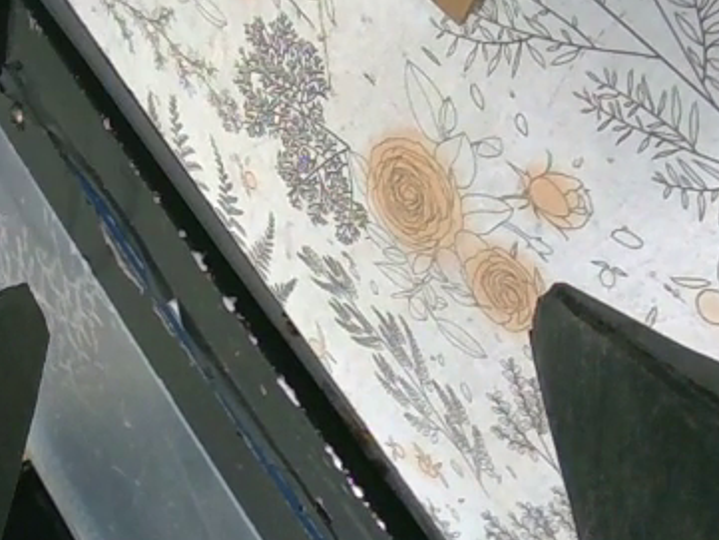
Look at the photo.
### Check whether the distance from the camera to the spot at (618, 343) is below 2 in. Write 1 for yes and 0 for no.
0

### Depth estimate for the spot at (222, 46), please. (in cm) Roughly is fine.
32 cm

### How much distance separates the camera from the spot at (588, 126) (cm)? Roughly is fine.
22 cm

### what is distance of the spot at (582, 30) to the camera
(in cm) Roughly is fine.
20 cm

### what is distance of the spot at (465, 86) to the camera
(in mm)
239 mm

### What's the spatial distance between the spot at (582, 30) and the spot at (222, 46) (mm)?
158 mm

